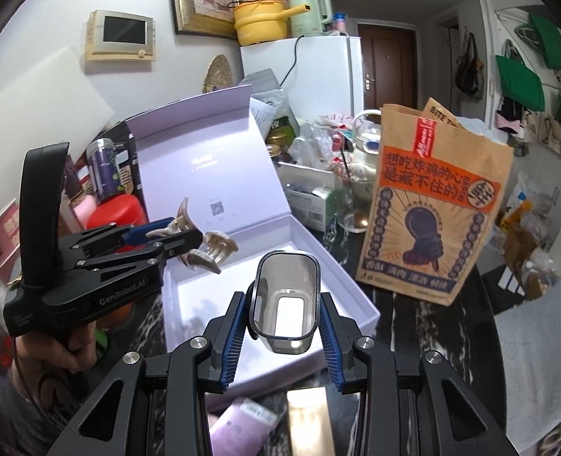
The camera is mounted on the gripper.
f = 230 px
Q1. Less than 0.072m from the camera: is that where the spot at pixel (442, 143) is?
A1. no

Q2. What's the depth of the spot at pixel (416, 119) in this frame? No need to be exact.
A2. Along the camera's viewing axis, the spot at pixel (416, 119) is 17cm out.

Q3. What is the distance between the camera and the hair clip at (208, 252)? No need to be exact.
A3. The depth of the hair clip at (208, 252) is 18cm.

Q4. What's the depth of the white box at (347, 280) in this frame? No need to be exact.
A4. The distance between the lens and the white box at (347, 280) is 26cm.

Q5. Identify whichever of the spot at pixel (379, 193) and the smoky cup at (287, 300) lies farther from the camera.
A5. Of the pair the spot at pixel (379, 193) and the smoky cup at (287, 300), the one farther out is the spot at pixel (379, 193).

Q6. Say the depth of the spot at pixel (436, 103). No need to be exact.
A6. The spot at pixel (436, 103) sits 18cm from the camera.

